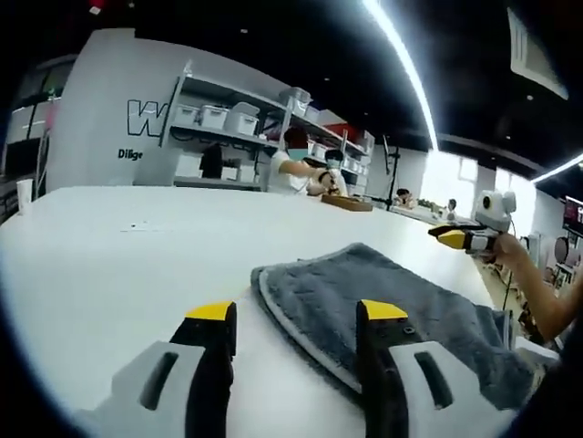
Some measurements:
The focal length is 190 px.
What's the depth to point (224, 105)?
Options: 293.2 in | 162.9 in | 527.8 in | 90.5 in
90.5 in

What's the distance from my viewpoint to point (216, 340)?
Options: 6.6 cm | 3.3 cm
6.6 cm

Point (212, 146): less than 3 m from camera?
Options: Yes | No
Yes

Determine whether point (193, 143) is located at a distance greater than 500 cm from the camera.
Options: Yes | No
No

